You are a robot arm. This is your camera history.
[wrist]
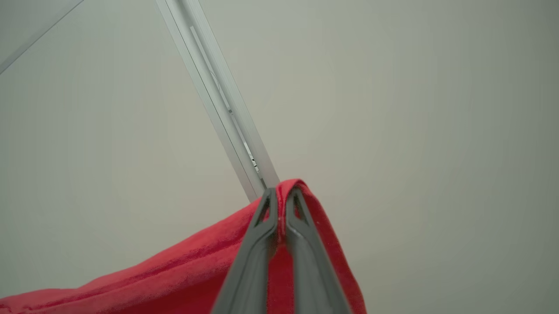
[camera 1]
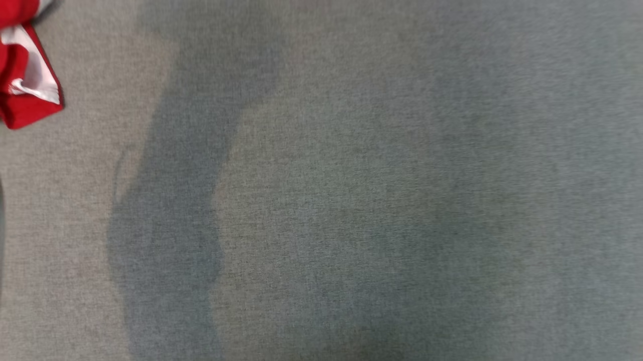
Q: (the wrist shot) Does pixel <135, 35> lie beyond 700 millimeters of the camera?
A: nope
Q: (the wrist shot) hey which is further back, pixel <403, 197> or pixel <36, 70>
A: pixel <36, 70>
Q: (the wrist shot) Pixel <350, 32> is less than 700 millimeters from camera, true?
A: yep
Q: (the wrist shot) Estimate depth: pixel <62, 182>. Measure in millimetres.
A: 496
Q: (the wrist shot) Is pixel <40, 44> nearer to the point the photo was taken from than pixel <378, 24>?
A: nope
